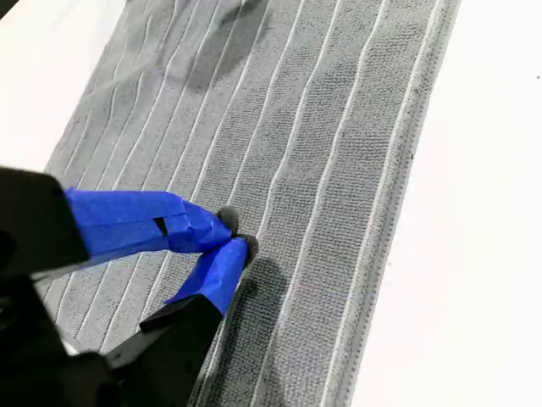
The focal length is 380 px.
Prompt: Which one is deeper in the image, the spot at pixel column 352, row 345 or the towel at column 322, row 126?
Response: the towel at column 322, row 126

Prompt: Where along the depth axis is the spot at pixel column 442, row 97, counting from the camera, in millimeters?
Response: Estimated at 136mm.

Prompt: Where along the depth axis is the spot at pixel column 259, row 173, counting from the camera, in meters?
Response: It's roughly 0.162m from the lens.

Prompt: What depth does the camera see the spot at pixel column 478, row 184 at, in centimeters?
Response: That's 12.1cm.

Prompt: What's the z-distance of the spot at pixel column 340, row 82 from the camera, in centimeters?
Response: Maybe 16.2cm.

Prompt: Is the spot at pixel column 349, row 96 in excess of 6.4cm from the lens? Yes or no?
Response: yes

